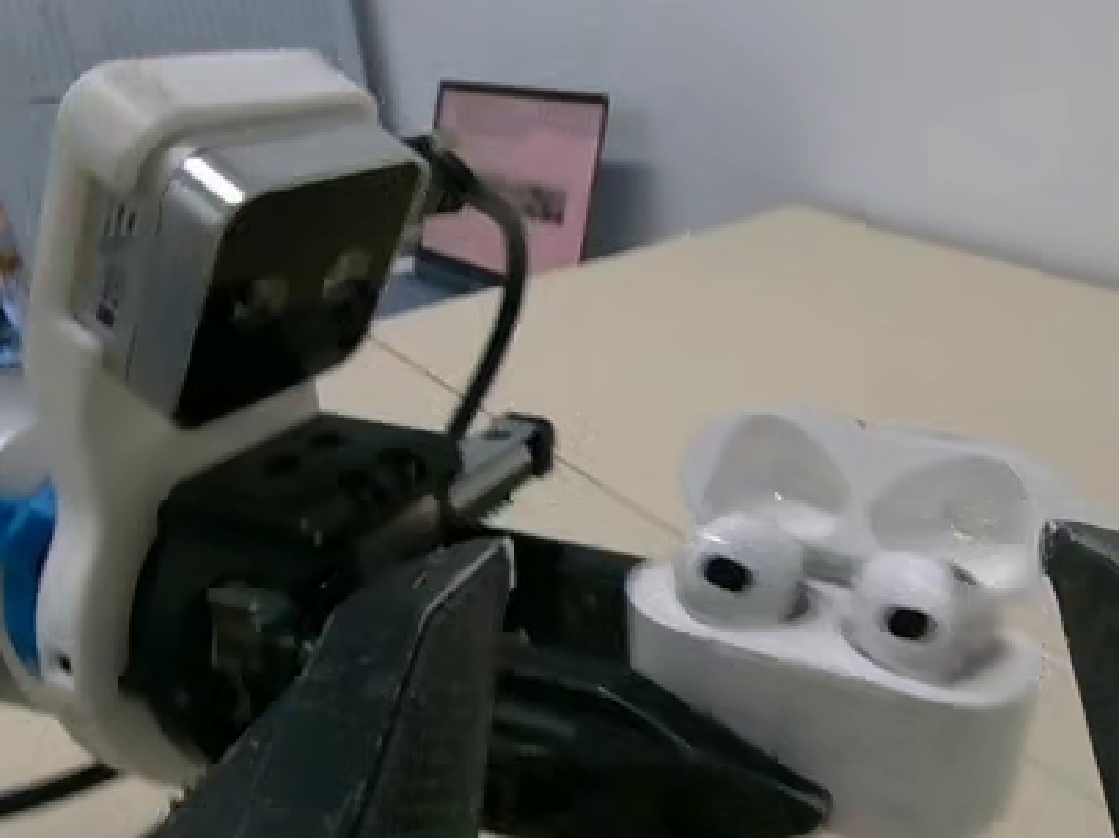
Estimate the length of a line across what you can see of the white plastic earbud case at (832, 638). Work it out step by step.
True span: about 4.7 cm
Edges: (805, 777), (876, 426)
Span in pixels = sqrt((876 - 805)^2 + (777 - 426)^2) = 358 px
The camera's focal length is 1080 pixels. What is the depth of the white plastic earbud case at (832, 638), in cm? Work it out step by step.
Distance from the camera = focal length * true span / span in pixels = 1080 * 4.7 / 358 = 14.2 cm
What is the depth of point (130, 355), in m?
0.137
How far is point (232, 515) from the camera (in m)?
0.149
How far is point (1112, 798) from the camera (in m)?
0.090
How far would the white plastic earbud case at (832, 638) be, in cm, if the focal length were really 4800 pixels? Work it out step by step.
Distance from the camera = focal length * true span / span in pixels = 4800 * 4.7 / 358 = 63.0 cm
